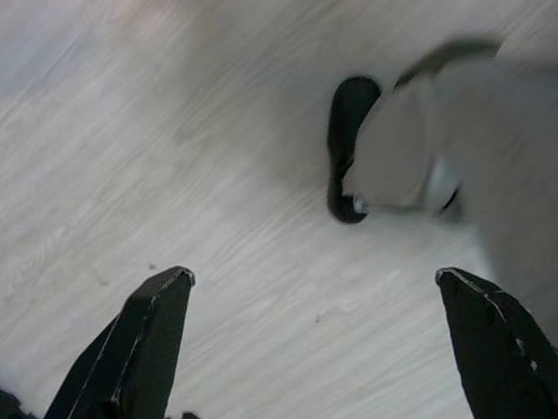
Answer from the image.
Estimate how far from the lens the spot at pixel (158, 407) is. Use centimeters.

Roughly 8.8 cm.

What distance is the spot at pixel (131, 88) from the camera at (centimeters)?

Roughly 53.7 cm.

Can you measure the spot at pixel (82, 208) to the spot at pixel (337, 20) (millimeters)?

Roughly 409 mm.

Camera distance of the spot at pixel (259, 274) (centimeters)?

Roughly 60.3 cm.

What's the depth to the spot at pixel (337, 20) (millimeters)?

Roughly 500 mm.

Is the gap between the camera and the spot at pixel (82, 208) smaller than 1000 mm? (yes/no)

Yes.

